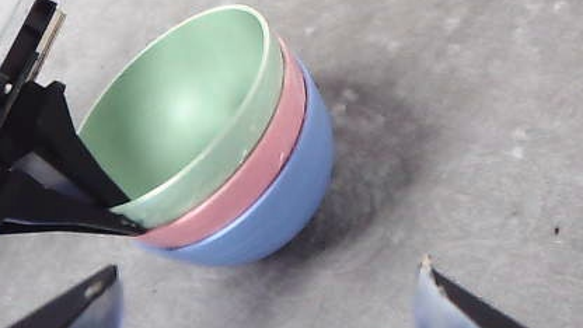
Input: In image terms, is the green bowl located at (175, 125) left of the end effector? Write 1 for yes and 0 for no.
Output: 1
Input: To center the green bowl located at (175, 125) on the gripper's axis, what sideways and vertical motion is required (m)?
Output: left by 0.059 m; down by 0.054 m
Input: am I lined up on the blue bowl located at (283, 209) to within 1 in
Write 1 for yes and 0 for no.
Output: 0
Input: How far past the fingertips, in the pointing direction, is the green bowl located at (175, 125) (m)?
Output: 0.271 m
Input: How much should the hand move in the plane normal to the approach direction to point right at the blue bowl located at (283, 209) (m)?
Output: right by 0.008 m; down by 0.065 m
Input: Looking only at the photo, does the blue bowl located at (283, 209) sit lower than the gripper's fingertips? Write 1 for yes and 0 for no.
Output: 0
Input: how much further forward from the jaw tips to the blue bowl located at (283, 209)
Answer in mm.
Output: 169 mm
